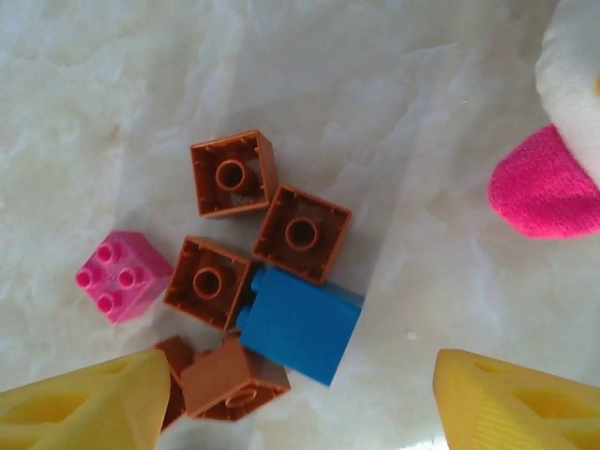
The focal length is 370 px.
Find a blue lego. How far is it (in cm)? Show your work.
Location: (298, 323)
Endpoints: (254, 302), (348, 342)
Span in pixels = sqrt((348 - 254)^2 + (342 - 302)^2) = 102 px
Real span ≈ 3.8 cm
Distance from the camera = focal length * real span / span in pixels = 370 * 3.8 / 102 = 13.8 cm
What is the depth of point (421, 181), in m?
0.16
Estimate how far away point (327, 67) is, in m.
0.17
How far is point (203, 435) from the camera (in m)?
0.18
